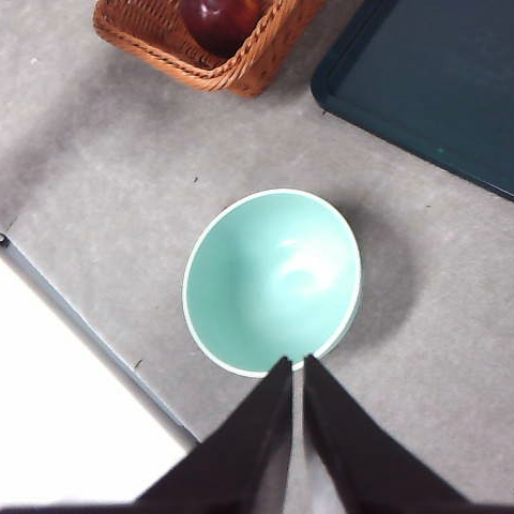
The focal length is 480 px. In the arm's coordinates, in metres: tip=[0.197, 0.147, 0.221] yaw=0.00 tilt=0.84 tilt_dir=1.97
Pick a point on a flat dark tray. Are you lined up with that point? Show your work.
Flat dark tray: pixel (501, 96)
Spot straight below the gripper: (425, 420)
Gap right in the image ≈ 0.071 m
Gap up in the image ≈ 0.210 m
Image right, in the arm's axes = (cos(yaw), sin(yaw)) = (cos(0.00), sin(0.00)) = (1.000, 0.000)
Image up, in the arm's axes = (-sin(yaw), cos(yaw)) = (0.000, 1.000)
Move = gap right × image right + gap up × image up = 0.071 × (1.000, 0.000) + 0.210 × (0.000, 1.000) = (0.071, 0.210) m
Goal = tip + move = (0.197, 0.147) + (0.071, 0.210) = (0.268, 0.357) m
Length of the move = √(0.071² + 0.210²) = 0.222 m
Lined up (within 0.02 m)? 0.222 ≥ 0.02, so no
